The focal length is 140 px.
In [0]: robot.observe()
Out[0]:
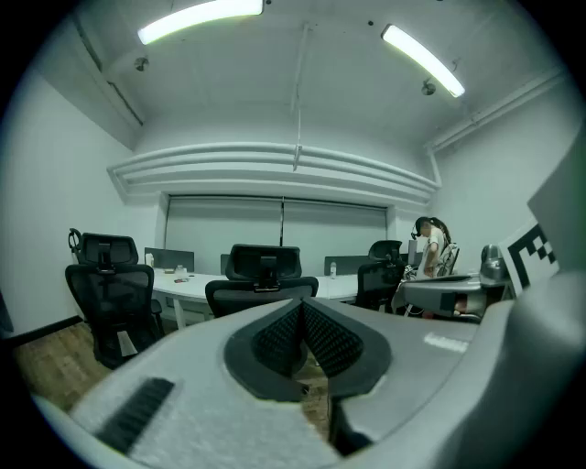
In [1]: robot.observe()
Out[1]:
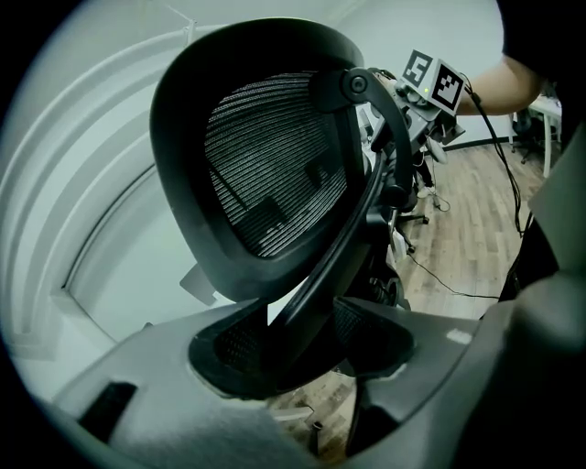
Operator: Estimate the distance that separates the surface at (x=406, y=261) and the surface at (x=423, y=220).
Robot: 0.49 meters
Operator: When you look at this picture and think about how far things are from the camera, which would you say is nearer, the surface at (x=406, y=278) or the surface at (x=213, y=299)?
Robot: The surface at (x=213, y=299)
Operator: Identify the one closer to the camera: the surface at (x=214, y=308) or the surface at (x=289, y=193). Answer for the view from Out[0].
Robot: The surface at (x=214, y=308)
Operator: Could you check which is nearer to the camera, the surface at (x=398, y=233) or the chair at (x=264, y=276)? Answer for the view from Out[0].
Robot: The chair at (x=264, y=276)
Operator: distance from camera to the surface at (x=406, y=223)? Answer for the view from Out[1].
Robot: 1.18 meters
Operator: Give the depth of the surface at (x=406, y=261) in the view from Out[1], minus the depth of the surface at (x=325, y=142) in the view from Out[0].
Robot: -0.80 meters
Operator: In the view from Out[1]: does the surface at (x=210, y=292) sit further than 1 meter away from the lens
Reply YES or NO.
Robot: NO
